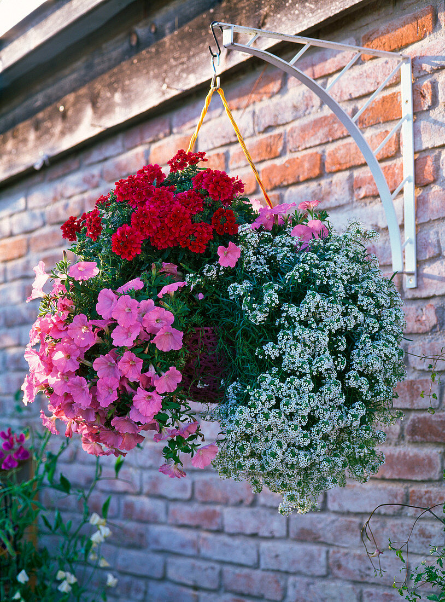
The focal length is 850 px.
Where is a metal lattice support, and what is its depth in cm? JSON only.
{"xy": [354, 128], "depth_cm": 191.6}
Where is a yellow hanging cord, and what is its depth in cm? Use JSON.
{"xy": [236, 132], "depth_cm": 175.1}
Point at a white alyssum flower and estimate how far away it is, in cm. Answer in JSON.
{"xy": [308, 363], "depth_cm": 151.8}
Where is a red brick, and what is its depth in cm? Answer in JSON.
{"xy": [366, 498], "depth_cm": 212.0}
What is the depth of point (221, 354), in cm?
160.9
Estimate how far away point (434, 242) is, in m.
1.992
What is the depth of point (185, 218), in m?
1.575
